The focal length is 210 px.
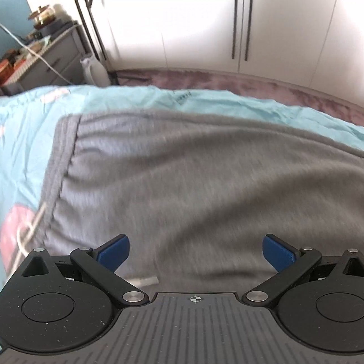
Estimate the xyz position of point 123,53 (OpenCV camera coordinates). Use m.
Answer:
(-0.455, -0.973, 1.331)

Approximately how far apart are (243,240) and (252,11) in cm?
120.8

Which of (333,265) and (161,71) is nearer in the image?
(333,265)

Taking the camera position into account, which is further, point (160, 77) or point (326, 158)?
point (160, 77)

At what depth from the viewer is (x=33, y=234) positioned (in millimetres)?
233

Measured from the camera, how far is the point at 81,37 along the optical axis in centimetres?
88.3

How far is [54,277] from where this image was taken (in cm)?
6.4

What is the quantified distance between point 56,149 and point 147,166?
15.9cm

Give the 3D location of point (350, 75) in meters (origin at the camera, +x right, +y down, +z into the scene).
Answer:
(1.026, -0.674, 0.859)

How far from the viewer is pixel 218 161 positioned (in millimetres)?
266

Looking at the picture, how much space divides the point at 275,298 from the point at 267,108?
374mm

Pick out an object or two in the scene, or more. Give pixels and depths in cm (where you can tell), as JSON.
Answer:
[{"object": "nightstand", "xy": [41, 71], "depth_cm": 75.2}, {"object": "sheet", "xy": [12, 145]}]

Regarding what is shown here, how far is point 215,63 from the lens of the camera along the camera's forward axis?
3.961 feet

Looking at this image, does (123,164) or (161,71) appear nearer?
(123,164)

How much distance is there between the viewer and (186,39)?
1118mm

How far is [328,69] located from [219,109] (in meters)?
1.126

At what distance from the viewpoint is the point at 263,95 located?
3.711 feet

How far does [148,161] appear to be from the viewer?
271 mm
